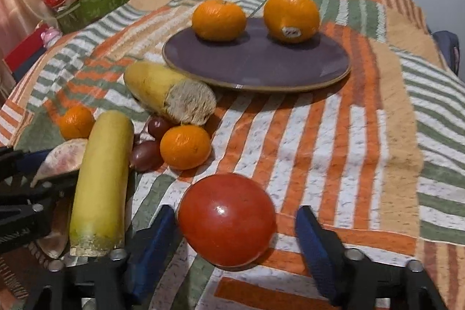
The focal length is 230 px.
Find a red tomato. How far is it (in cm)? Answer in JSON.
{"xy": [225, 213], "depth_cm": 9.0}
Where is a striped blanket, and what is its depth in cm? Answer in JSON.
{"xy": [389, 154], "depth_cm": 13.3}
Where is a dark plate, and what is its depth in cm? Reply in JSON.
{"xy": [254, 62], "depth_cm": 21.2}
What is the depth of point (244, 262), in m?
0.095
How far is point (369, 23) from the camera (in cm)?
26.0
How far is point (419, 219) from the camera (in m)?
0.111
